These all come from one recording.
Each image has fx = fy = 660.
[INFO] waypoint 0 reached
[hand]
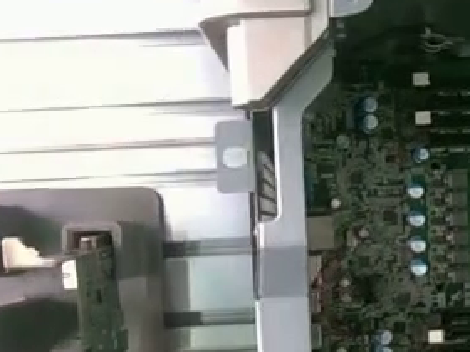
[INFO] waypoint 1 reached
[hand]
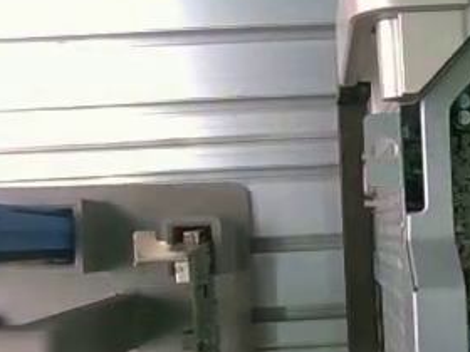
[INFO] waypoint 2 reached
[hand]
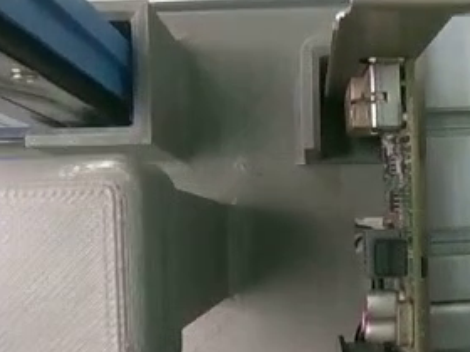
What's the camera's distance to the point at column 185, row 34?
226mm
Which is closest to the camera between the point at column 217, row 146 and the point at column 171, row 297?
The point at column 171, row 297
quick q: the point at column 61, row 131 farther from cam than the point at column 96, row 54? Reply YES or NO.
YES
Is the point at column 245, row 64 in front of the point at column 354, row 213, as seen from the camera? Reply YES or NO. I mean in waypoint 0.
YES
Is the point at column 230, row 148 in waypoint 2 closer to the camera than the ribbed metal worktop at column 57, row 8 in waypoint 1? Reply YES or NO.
YES
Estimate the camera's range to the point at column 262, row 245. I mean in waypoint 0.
224mm
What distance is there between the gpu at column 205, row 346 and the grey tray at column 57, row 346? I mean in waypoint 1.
86mm
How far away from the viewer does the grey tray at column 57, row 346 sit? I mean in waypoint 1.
242mm
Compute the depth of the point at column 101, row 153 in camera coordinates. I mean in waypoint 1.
395mm
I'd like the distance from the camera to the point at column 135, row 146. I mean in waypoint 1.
393mm
